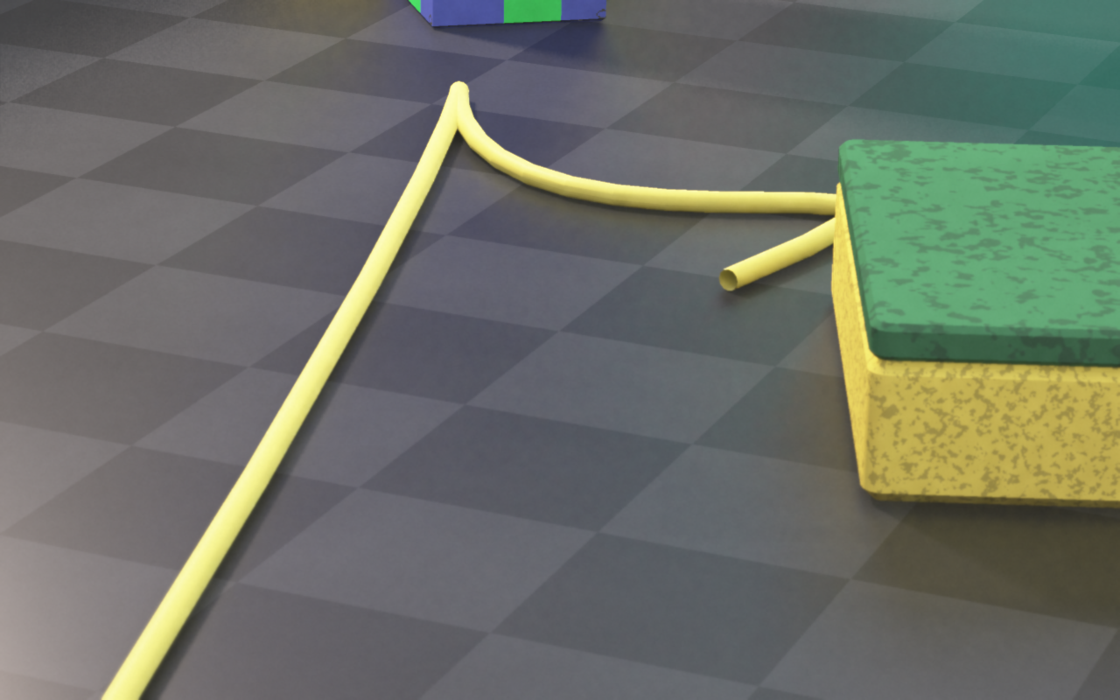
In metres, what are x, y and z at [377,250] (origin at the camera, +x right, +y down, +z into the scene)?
(-0.033, -0.018, 0.625)

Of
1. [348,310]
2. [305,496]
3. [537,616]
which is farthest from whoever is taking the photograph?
[348,310]

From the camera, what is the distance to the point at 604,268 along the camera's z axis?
24.86 inches

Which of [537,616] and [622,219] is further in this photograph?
[622,219]

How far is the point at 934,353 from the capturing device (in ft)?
1.704

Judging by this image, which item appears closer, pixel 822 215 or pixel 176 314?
pixel 176 314

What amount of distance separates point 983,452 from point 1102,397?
20mm

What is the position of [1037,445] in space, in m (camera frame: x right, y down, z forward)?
(0.072, 0.015, 0.524)

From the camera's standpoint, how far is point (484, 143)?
691 millimetres

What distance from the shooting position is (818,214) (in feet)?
2.180

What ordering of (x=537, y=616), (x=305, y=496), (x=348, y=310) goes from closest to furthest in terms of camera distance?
(x=537, y=616) → (x=305, y=496) → (x=348, y=310)

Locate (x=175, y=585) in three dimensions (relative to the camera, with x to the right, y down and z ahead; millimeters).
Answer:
(-54, 33, 484)

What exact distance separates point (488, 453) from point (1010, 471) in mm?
82

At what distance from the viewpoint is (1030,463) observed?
525mm

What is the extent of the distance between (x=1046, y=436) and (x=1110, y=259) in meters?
0.041

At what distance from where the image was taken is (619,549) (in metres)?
0.510

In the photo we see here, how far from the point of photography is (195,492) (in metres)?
0.527

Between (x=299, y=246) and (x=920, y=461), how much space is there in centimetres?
15.8

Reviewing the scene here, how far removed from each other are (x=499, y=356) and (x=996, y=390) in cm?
10.0

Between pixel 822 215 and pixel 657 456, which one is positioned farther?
pixel 822 215

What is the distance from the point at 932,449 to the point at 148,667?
131 millimetres

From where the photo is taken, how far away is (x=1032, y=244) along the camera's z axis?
556 mm

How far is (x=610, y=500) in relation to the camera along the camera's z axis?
20.77 inches
